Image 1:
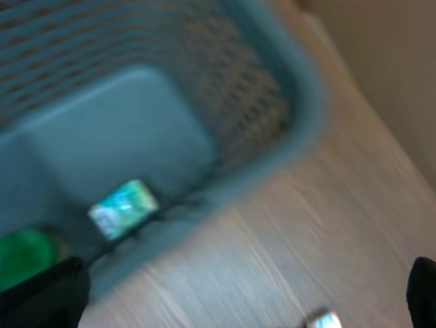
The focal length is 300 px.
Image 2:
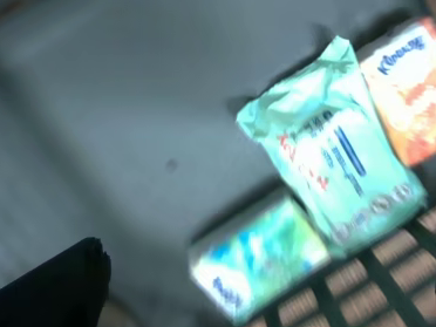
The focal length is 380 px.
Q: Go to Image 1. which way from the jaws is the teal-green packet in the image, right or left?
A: Left.
